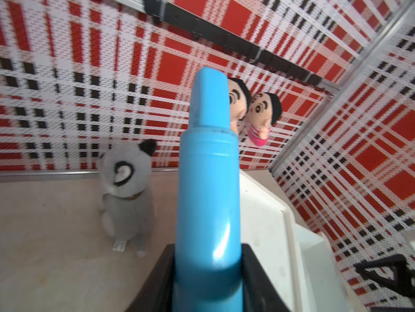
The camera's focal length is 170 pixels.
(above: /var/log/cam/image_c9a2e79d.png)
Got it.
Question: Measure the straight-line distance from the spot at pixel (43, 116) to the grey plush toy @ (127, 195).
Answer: I get 28.0 centimetres.

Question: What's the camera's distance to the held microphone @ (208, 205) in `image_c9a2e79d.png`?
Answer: That's 7.6 centimetres.

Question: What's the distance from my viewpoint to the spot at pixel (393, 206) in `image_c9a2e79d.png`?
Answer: Roughly 60.5 centimetres from the viewpoint.

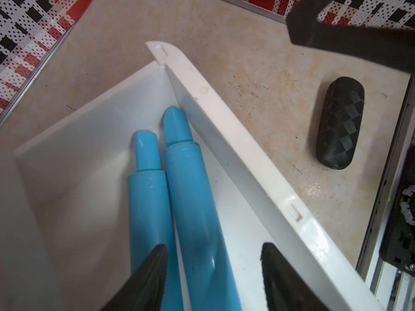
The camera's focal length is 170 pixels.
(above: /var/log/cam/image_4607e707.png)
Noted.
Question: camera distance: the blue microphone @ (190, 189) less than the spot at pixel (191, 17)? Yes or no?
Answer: yes

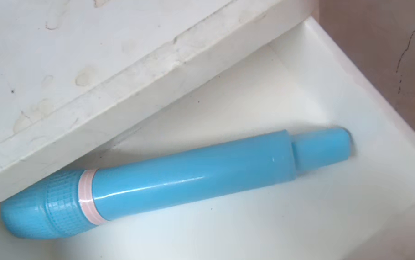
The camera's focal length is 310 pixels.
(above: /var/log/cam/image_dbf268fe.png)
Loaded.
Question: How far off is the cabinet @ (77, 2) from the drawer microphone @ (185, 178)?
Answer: roughly 13.2 centimetres

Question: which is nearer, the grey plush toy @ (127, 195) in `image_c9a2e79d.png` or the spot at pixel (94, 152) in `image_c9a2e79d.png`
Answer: Looks like the grey plush toy @ (127, 195) in `image_c9a2e79d.png`.

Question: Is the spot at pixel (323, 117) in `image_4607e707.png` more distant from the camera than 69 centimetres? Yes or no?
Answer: no

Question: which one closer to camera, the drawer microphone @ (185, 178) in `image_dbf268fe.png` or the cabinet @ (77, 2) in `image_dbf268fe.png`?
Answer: Going with the drawer microphone.

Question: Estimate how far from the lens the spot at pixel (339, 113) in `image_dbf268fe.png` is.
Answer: The camera is 18.9 centimetres from the spot at pixel (339, 113) in `image_dbf268fe.png`.

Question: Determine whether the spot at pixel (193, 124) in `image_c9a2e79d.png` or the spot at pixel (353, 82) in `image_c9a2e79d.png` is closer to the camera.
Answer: The closer one is the spot at pixel (193, 124) in `image_c9a2e79d.png`.

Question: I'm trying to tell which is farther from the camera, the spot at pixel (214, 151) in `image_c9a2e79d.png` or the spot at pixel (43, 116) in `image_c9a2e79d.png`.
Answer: I'd go with the spot at pixel (43, 116) in `image_c9a2e79d.png`.

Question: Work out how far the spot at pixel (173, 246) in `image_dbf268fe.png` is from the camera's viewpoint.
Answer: It's 20.8 centimetres away.

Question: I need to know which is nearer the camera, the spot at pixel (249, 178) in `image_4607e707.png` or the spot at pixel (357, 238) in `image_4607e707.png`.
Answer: Should be the spot at pixel (249, 178) in `image_4607e707.png`.

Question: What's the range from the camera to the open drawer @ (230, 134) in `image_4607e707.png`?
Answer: Approximately 10.5 centimetres.

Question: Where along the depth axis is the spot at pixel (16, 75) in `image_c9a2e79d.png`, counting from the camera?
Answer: The spot at pixel (16, 75) in `image_c9a2e79d.png` sits about 34.5 centimetres away.

